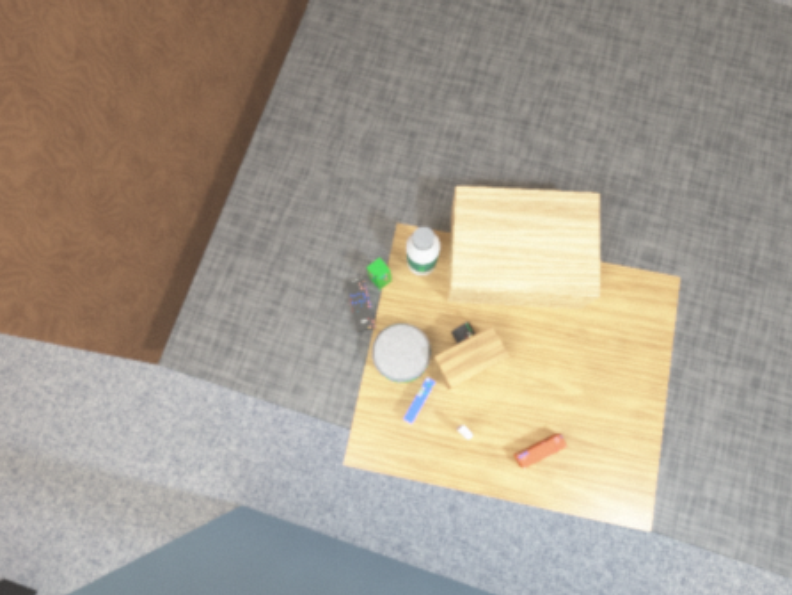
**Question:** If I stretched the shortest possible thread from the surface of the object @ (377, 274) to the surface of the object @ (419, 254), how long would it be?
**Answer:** 3.3 cm

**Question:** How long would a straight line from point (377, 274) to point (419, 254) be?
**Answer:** 6.7 cm

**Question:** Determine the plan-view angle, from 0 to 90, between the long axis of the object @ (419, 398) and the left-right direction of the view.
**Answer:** 60°

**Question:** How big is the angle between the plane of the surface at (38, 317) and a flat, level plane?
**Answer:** 90°

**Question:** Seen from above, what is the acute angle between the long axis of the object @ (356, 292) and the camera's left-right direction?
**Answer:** 77°

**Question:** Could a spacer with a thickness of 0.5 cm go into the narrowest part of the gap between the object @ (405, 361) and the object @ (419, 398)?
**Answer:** Yes

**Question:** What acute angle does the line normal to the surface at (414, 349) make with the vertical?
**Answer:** 0°

